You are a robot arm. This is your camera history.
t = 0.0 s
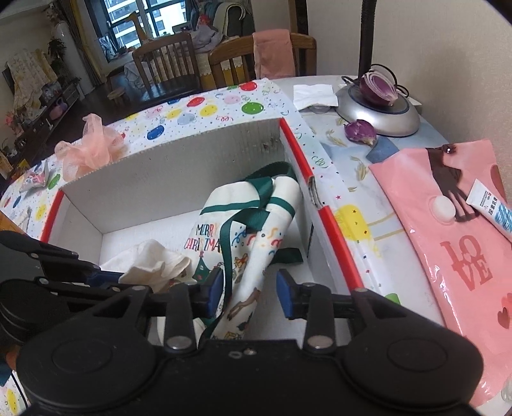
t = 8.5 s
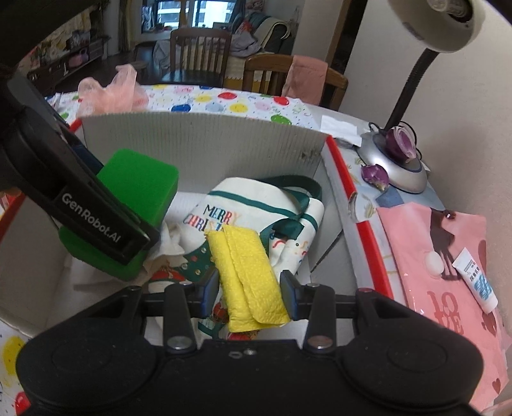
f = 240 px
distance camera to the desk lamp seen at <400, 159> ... 14.8 inches
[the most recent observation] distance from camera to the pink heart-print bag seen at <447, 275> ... 10.2 inches
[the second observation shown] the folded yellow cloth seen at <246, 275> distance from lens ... 5.6 inches
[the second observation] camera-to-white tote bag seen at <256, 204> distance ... 8.5 inches
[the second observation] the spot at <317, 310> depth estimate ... 3.0 inches
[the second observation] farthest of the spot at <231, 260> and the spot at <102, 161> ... the spot at <102, 161>
